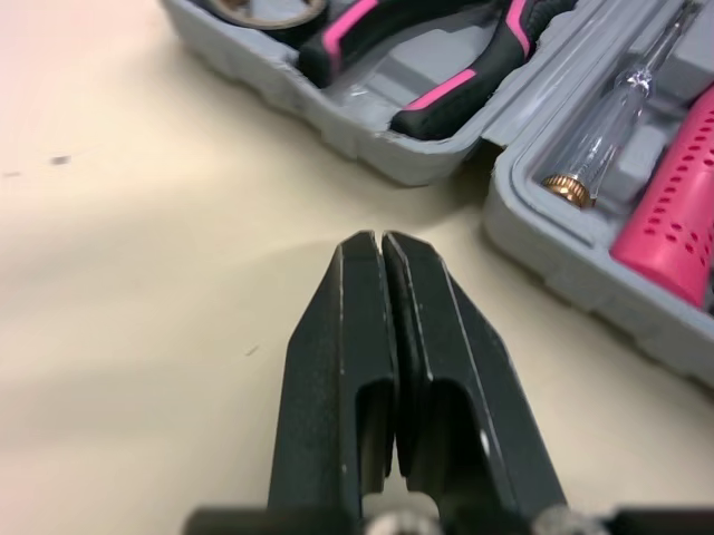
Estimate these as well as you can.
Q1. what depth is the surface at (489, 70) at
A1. ~12.8 cm

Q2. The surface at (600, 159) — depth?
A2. ~12.5 cm

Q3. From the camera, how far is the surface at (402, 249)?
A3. ~8.1 cm

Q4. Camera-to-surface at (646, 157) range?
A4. ~13.1 cm

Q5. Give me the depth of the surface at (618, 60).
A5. ~13.6 cm

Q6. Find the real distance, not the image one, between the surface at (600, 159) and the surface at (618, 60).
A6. ~3.8 cm

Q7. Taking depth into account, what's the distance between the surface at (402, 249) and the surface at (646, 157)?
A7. ~9.9 cm

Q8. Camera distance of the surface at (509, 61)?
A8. ~13.1 cm

